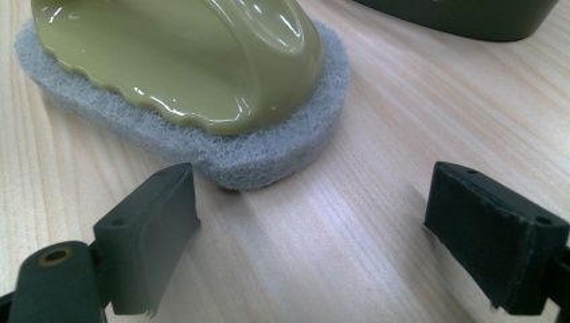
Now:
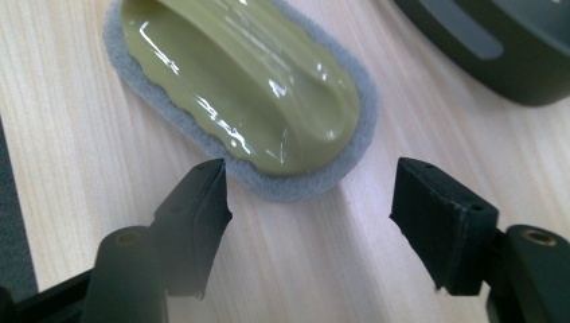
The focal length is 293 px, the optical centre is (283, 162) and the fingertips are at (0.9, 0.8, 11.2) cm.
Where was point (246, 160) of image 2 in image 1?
[193, 125]
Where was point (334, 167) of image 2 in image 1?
[310, 112]
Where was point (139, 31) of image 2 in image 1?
[51, 19]
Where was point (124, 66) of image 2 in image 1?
[36, 63]
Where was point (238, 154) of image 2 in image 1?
[180, 117]
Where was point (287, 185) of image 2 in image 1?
[250, 141]
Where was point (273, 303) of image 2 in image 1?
out of view
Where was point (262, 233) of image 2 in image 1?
[238, 242]
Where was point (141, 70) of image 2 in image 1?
[56, 61]
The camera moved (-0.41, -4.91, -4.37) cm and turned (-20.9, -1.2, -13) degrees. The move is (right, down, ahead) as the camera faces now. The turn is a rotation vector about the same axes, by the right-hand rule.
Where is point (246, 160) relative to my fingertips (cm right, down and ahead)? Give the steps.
Same point in image 1: (193, 125)
Lens distortion: small
With the camera's turn undone = (193, 125) rotated by (20.9, 1.2, 13) degrees = (213, -15)
Shift in y = -15 - 160 = -175 px
Pixels from centre = -15 - 162 = -177 px
Depth = (focal length * move down - pixels from centre * move ahead) / shift = (293 * (-4.91) - (-177) * (-4.37)) / (-175) = (-1438.63 - 773.49) / (-175) = -2212.12 / (-175) = 12.6 cm
Right of the camera = (x - centre x) * depth / focal length = (246 - 283) * 12.6 / 293 = -1.6 cm
Down from the camera = (y - centre y) * depth / focal length = (160 - 162) * 12.6 / 293 = -0.1 cm
Offset = (right, down, depth) - fingertips = (-1.6, -0.1, 12.6) - (0.9, 0.8, 11.2) = (-2.5, -0.9, 1.4) cm
Is that point where the fingertips would close? no
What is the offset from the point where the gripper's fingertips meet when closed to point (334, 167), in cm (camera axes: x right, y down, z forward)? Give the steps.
Same point in image 1: (310, 112)
Lens distortion: small
With the camera's turn undone = (310, 112) rotated by (20.9, 1.2, 13) degrees = (346, -1)
Shift in y = -1 - 167 = -168 px
Pixels from centre = -1 - 162 = -163 px
Depth = (focal length * move down - pixels from centre * move ahead) / shift = (293 * (-4.91) - (-163) * (-4.37)) / (-168) = (-1438.63 - 712.31) / (-168) = -2150.94 / (-168) = 12.8 cm
Right of the camera = (x - centre x) * depth / focal length = (334 - 283) * 12.8 / 293 = 2.2 cm
Down from the camera = (y - centre y) * depth / focal length = (167 - 162) * 12.8 / 293 = 0.2 cm
Offset = (right, down, depth) - fingertips = (2.2, 0.2, 12.8) - (0.9, 0.8, 11.2) = (1.3, -0.6, 1.6) cm
Is that point where the fingertips would close? no
